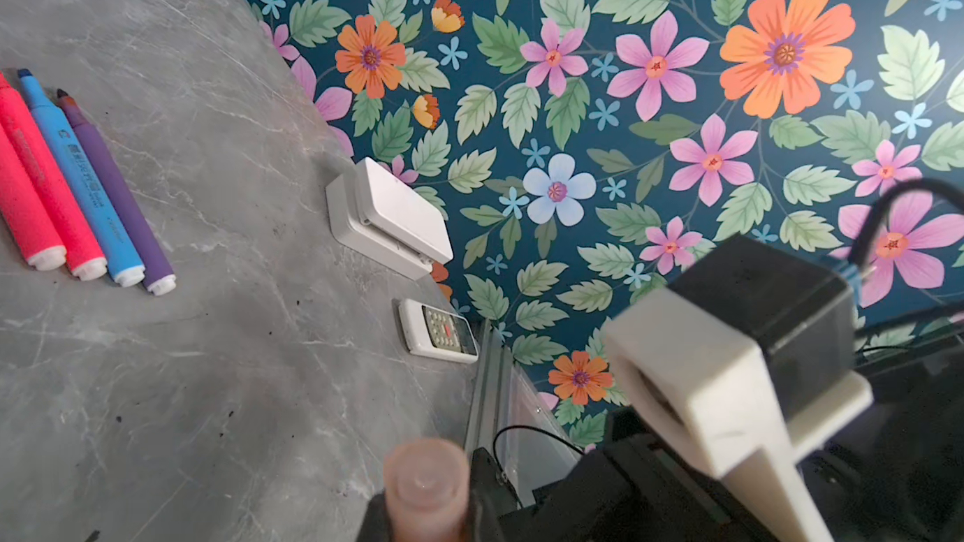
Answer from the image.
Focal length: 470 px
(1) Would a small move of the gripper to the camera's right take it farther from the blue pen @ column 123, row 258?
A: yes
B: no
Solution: A
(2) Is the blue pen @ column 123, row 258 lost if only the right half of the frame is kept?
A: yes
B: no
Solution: A
